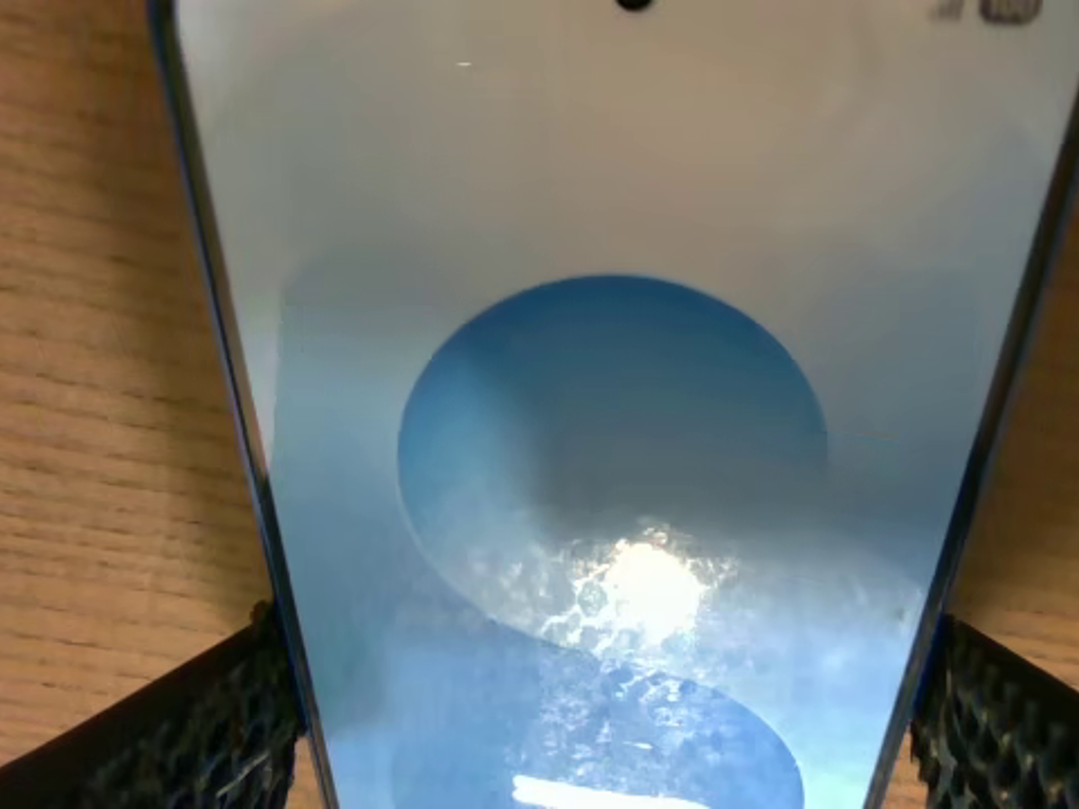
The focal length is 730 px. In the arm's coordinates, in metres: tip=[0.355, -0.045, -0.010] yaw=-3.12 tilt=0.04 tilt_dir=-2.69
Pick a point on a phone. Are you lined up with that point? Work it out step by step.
Phone: at (628, 239)
Spot straight below the gripper: (609, 663)
Offset right in the picture: about 0.001 m
Offset up in the picture: about 0.057 m
Picture right, in the arm's axes = (cos(yaw), sin(yaw)) = (cos(-3.12), sin(-3.12)) = (-1.000, -0.022)
Picture up, in the arm's axes = (-sin(yaw), cos(yaw)) = (0.022, -1.000)
Move = offset right * picture right + offset up * picture up = 0.001 * (-1.000, -0.022) + 0.057 * (0.022, -1.000) = (0.000, -0.057) m
Goal = tip + move = (0.355, -0.045) + (0.000, -0.057) = (0.355, -0.102) m
Distance to move = sqrt(0.000^2 + (-0.057)^2) = 0.057 m
Lined up (within 0.02 m)? 0.057 >= 0.02, so no
